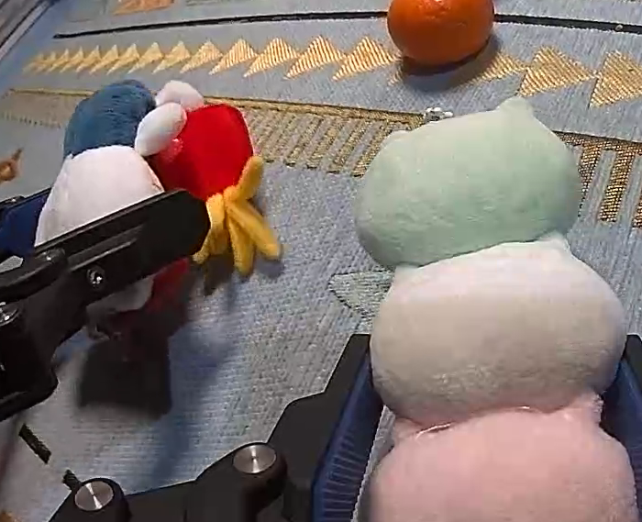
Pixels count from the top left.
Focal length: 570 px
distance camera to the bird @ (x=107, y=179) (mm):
156
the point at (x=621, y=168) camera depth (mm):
149
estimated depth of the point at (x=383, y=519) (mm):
92
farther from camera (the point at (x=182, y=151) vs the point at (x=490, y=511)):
point at (x=182, y=151)
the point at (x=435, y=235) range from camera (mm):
120
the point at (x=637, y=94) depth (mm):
159
